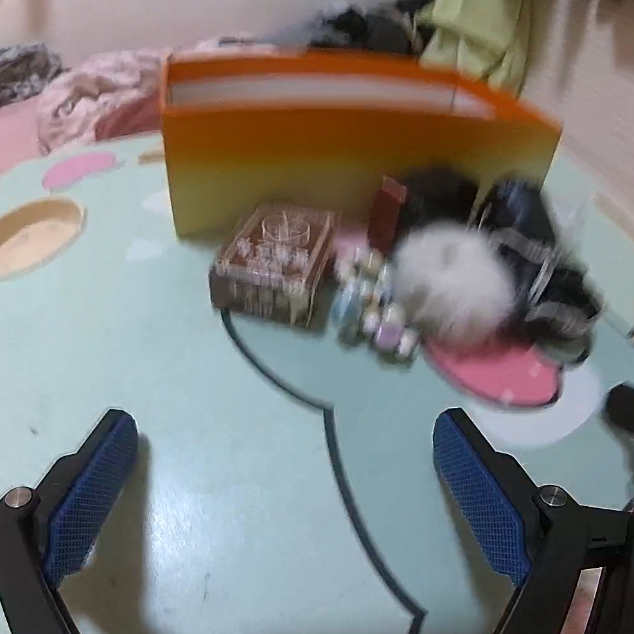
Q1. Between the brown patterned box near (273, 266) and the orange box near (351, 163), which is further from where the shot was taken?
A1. orange box

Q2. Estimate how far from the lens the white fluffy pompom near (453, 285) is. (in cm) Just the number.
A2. 13.2

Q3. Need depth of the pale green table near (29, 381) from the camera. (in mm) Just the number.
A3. 124

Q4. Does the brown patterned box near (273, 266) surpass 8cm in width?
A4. No.

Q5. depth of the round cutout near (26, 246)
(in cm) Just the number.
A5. 18.4

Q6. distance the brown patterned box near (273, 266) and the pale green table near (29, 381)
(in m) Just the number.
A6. 0.103

